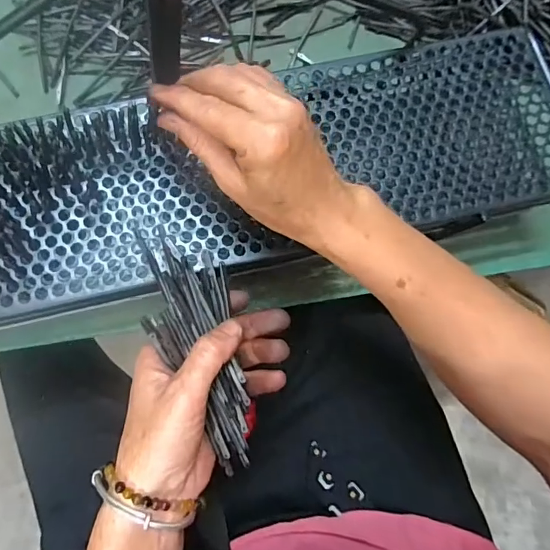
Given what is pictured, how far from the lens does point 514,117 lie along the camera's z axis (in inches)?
14.93

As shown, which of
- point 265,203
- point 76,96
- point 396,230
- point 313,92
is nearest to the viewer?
point 265,203

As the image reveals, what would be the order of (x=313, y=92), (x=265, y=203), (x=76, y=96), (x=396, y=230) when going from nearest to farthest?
(x=265, y=203) < (x=396, y=230) < (x=313, y=92) < (x=76, y=96)

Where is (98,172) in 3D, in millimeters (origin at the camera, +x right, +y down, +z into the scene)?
(-130, -77, 303)

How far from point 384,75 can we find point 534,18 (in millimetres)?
217

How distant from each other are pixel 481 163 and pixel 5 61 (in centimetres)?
43.0

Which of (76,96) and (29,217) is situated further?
(76,96)

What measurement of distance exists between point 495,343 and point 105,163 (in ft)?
0.901

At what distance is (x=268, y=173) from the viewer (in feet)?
0.804

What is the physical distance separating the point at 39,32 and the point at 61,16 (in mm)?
33

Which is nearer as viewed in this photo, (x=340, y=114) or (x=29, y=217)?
(x=29, y=217)

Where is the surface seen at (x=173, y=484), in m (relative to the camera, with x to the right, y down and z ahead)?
(-0.060, 0.115, 0.259)

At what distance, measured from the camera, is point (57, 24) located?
15.27 inches

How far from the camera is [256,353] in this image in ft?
0.971

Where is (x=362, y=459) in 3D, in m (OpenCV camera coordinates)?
(0.071, 0.161, 0.449)

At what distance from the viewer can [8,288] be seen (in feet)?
0.914

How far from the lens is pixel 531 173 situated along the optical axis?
37.4 cm

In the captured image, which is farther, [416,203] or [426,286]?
[416,203]

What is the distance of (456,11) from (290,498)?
1.607 feet

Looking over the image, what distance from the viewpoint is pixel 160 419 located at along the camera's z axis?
25.2 cm

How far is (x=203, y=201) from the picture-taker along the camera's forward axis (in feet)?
1.042

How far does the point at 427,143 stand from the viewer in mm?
361

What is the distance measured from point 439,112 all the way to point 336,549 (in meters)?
0.341
